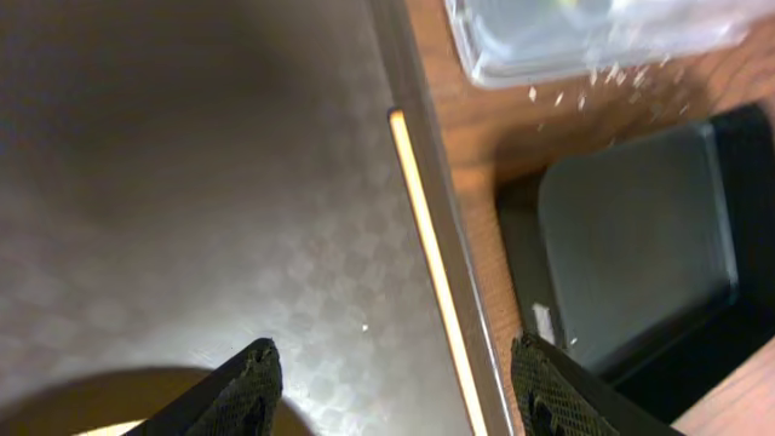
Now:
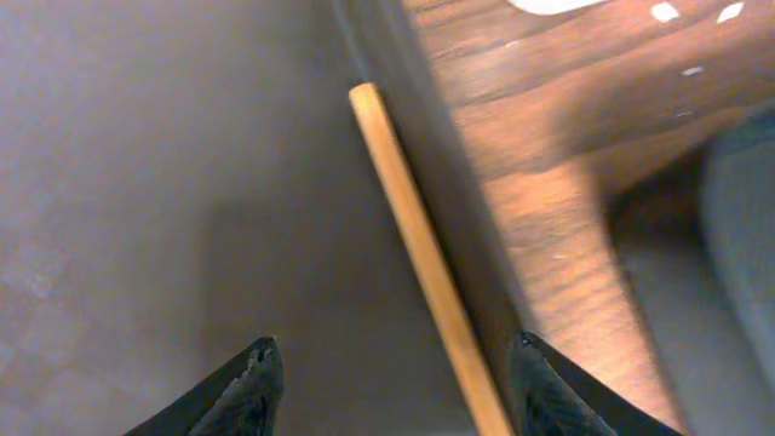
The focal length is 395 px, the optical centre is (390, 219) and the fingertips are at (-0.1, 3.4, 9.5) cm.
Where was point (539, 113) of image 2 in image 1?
[473, 138]
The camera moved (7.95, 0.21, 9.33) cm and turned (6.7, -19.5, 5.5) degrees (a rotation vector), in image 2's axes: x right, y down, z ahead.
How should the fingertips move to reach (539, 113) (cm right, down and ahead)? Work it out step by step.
Same point in image 1: (473, 138)
Lens distortion: small
Corrected for the turn = (473, 138) rotated by (-6.7, 19.5, -5.5) degrees = (620, 162)
Shift in x = 620 − 539 = 81 px
Pixels from centre = 620 − 390 = 230 px
Depth = (focal length × move right − pixels from centre × move ahead) ÷ shift = (395 × 7.95 − 230 × 9.33) ÷ 81 = (3140.25 − 2145.9) ÷ 81 = 994.35 ÷ 81 = 12.3 cm
Right of the camera = (x − centre x) × depth ÷ focal length = (539 − 390) × 12.3 ÷ 395 = 4.6 cm
Down from the camera = (y − centre y) × depth ÷ focal length = (113 − 219) × 12.3 ÷ 395 = -3.3 cm
From the fingertips = (right, down, depth) − fingertips = (4.6, -3.3, 12.3) − (-0.1, 3.4, 9.5) = (4.7, -6.7, 2.8) cm
Between the fingers? no
